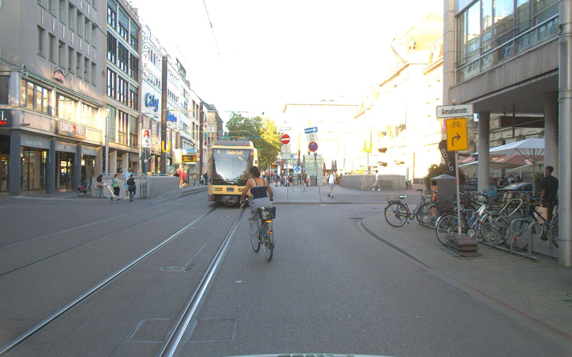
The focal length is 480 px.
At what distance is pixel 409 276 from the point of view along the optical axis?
25.2ft

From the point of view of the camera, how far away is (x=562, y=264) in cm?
843

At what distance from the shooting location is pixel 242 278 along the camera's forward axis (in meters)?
7.35

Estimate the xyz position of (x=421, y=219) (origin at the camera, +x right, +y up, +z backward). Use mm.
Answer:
(4165, -1338, -15306)

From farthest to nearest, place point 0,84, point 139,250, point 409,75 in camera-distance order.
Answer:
1. point 409,75
2. point 0,84
3. point 139,250

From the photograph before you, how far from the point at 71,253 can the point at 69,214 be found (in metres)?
10.1

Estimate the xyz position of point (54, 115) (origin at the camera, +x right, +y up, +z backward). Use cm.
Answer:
(-1694, 409, -3459)

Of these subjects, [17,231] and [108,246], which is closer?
[108,246]

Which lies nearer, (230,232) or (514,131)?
(230,232)

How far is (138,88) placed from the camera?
57.6 meters

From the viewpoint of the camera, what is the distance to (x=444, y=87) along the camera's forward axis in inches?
739

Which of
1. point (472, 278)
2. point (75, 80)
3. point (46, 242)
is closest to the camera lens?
point (472, 278)

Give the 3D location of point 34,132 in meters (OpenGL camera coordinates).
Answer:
(-16.68, 2.69, -31.26)

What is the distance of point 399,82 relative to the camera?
78901 millimetres

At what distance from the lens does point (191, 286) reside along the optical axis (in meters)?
6.87

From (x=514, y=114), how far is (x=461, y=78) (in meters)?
2.74

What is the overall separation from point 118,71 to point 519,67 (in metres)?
43.7

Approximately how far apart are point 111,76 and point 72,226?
36225mm

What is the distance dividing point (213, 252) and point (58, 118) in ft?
101

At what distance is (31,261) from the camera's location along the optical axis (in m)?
8.68

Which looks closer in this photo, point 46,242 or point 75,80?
point 46,242

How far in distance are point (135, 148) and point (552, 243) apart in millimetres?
51025

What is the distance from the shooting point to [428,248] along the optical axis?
33.5ft
